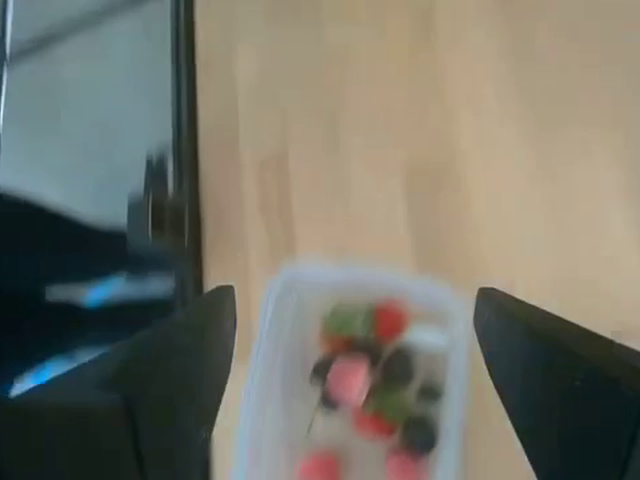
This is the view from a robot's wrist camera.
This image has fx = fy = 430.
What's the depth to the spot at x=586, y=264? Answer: 27.5cm.
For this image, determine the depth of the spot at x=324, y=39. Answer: 38.7cm.
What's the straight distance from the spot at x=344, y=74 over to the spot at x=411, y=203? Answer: 13.3cm.
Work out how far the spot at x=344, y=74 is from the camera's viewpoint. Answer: 37.1cm.
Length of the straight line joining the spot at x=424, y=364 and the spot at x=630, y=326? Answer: 12.7cm.
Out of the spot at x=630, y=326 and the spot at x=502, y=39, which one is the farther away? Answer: The spot at x=502, y=39.
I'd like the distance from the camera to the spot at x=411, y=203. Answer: 32.7cm.
